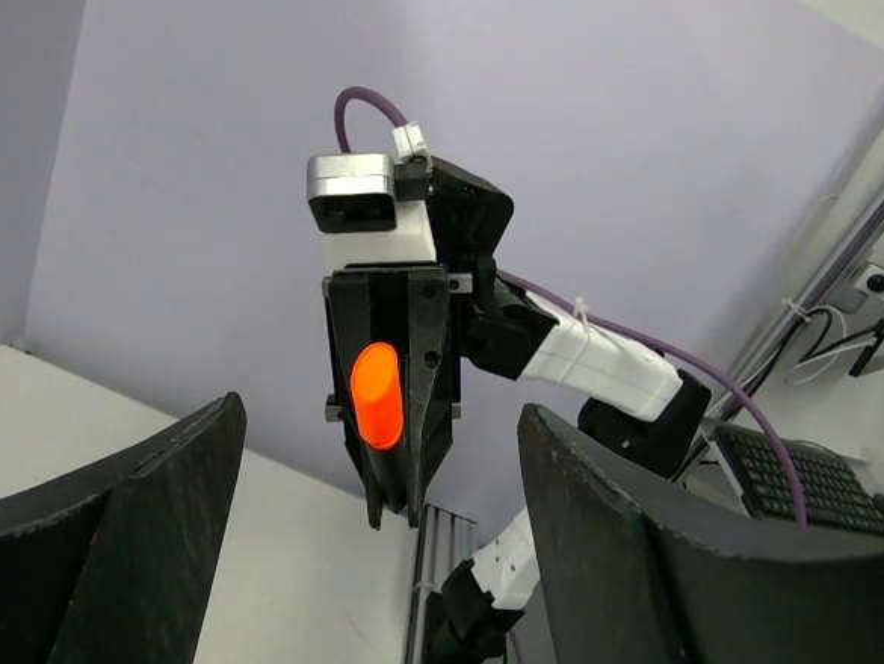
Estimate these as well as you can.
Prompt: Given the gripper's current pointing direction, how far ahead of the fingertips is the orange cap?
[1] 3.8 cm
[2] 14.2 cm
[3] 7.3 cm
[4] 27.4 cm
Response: 1

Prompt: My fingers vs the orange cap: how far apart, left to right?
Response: left 0.4 cm

